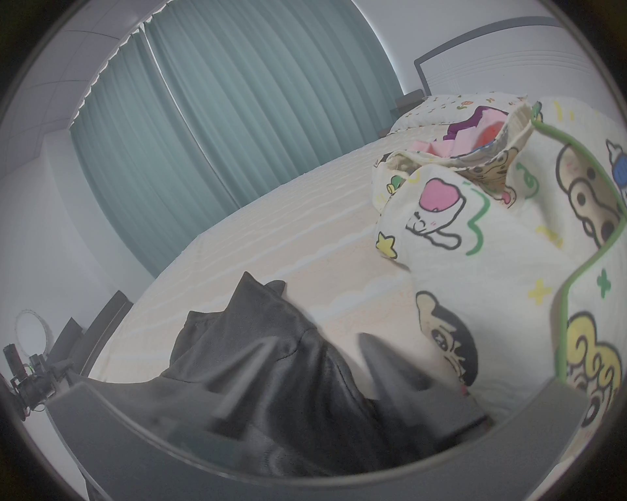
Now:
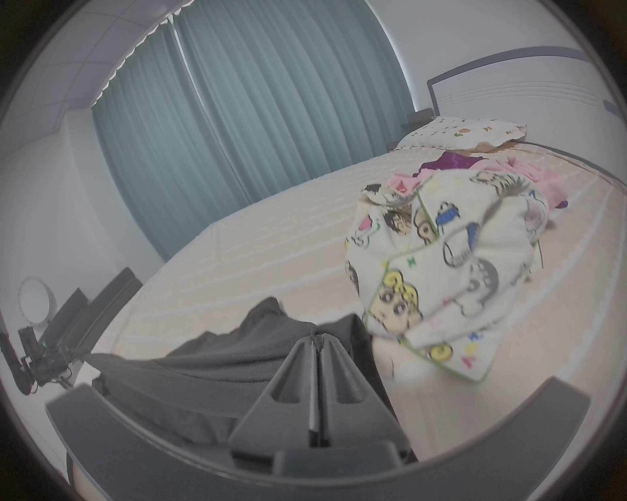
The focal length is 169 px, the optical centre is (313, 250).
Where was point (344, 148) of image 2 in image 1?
[333, 141]
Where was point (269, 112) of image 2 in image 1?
[249, 110]
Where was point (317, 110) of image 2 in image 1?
[301, 102]
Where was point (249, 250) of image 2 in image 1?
[229, 265]
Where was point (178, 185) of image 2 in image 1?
[161, 198]
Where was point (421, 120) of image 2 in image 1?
[412, 102]
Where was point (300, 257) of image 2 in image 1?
[298, 272]
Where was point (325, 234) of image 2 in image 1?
[332, 232]
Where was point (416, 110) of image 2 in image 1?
[405, 93]
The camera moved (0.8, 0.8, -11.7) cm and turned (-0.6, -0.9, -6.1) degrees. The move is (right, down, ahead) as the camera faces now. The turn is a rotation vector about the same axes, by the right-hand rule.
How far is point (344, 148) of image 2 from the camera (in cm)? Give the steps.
Same point in image 1: (333, 141)
Lens distortion: too large to triangulate
Depth ~ 128.6 cm
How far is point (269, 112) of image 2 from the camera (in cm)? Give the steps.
Same point in image 1: (249, 110)
Lens distortion: too large to triangulate
Depth ~ 109.9 cm
